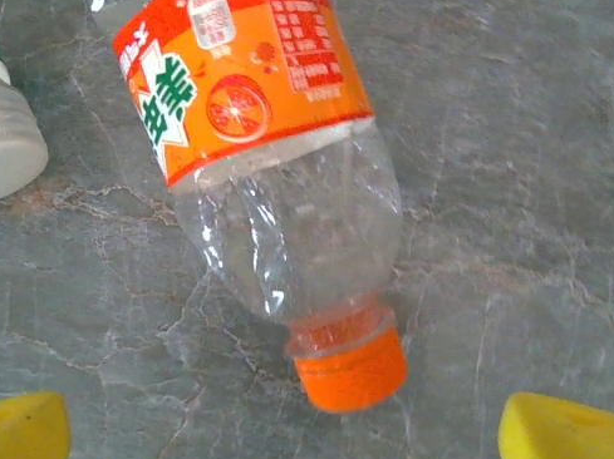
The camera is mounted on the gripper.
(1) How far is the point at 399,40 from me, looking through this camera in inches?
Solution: 6.4 inches
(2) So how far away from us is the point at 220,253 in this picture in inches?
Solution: 4.8 inches
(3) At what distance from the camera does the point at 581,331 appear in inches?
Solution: 6.4 inches
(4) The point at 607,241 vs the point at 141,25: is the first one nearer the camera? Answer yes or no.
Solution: no
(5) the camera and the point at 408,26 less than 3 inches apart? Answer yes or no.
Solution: no
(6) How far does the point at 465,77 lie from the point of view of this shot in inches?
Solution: 6.4 inches
